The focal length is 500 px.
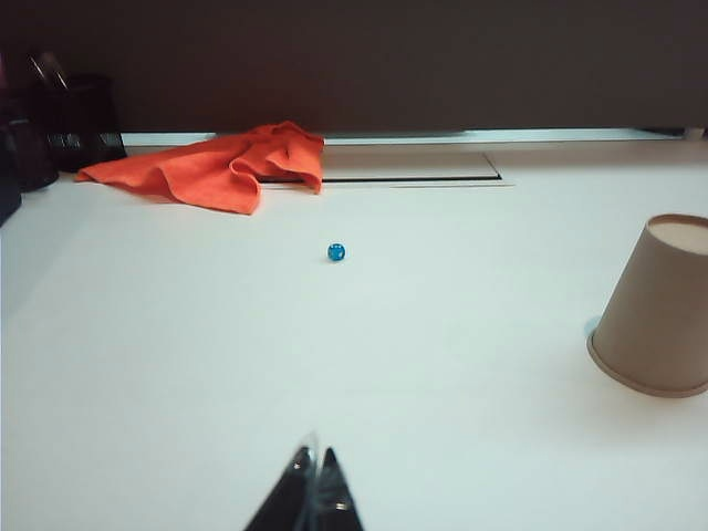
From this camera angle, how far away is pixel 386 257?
44.2 cm

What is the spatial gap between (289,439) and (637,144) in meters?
0.663

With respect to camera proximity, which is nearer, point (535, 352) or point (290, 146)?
point (535, 352)

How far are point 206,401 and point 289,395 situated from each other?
0.048m

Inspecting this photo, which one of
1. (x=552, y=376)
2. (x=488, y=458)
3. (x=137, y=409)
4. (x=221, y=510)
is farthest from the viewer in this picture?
(x=552, y=376)

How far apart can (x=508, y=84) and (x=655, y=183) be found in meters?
0.218

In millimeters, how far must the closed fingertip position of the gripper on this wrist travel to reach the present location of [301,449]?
185

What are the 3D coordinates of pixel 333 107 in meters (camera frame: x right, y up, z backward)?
(-0.039, 0.209, -0.661)

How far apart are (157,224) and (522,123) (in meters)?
0.488

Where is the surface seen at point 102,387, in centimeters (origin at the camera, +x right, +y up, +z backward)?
(-15.8, -7.3, -30.6)

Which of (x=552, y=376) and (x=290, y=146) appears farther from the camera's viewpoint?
(x=290, y=146)

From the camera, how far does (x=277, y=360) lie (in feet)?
1.075

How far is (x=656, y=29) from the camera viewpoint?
630 mm

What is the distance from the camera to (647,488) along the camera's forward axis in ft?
0.822

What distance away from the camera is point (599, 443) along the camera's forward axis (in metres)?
0.274

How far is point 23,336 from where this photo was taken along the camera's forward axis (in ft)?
1.138

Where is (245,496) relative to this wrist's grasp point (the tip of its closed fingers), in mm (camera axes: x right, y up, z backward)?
(-48, -74, -151)

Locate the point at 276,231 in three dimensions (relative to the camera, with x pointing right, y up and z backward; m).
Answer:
(-0.084, 0.034, -0.482)

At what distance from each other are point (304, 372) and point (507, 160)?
0.447m

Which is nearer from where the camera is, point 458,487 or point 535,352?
point 458,487

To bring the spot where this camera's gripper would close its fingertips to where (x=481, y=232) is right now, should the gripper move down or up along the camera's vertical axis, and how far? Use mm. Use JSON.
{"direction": "up", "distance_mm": 71}

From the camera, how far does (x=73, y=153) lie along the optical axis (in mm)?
598

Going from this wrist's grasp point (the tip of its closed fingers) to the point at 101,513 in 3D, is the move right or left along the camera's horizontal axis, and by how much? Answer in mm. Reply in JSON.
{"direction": "left", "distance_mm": 114}

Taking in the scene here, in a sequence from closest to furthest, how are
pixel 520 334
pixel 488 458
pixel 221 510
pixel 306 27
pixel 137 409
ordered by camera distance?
1. pixel 221 510
2. pixel 488 458
3. pixel 137 409
4. pixel 520 334
5. pixel 306 27

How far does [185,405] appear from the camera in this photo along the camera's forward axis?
295mm

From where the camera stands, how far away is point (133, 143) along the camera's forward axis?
0.680 metres

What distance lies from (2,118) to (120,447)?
16.26 inches
